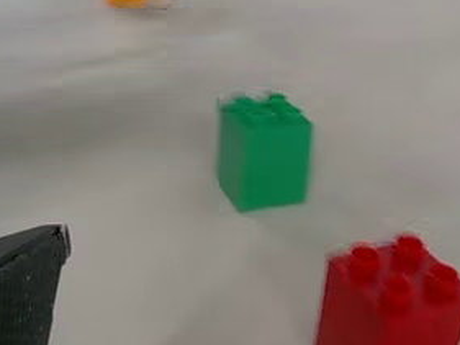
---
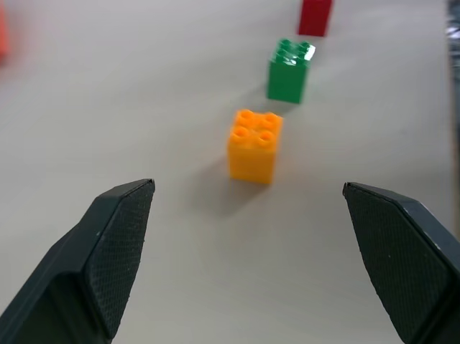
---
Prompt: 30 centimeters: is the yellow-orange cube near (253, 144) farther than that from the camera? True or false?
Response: False

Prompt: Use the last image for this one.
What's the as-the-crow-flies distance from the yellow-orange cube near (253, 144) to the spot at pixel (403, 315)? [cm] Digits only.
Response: 13.4

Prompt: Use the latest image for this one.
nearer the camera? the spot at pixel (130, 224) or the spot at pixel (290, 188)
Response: spot at pixel (130, 224)

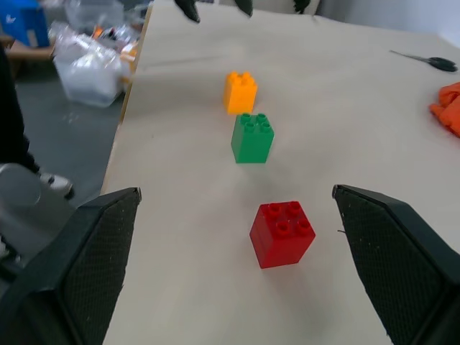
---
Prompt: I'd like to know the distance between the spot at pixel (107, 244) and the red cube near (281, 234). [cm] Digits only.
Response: 12.8

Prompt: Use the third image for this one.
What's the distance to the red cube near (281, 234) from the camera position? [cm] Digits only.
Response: 18.1

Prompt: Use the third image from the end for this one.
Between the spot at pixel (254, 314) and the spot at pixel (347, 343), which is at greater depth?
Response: spot at pixel (254, 314)

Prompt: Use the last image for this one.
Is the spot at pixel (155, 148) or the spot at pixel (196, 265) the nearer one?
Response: spot at pixel (196, 265)

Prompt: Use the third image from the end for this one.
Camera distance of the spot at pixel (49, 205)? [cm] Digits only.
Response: 26.9

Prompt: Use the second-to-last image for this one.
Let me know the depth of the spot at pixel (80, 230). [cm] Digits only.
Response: 6.5

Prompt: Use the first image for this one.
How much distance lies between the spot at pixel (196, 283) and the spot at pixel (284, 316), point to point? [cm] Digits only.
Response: 3.4

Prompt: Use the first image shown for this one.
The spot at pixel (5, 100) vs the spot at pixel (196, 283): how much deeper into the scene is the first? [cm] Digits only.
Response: 12.8

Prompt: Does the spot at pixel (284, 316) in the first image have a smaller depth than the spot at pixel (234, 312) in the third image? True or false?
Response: False

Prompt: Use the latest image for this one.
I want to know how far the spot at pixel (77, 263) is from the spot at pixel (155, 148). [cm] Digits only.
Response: 22.9

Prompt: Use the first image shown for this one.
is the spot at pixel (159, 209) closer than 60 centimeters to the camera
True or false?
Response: True

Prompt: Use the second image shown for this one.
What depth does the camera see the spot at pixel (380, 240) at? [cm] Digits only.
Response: 8.0

